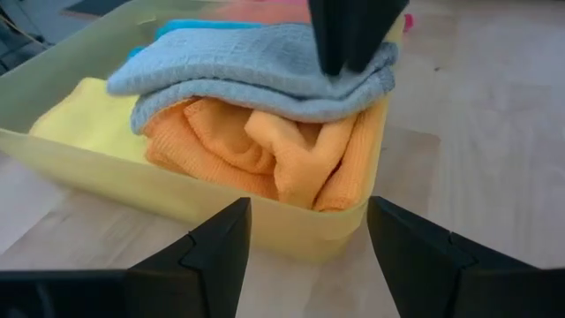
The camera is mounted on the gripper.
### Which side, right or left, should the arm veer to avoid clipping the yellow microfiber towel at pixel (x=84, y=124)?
right

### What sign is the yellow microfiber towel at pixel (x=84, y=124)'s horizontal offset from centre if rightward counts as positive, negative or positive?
negative

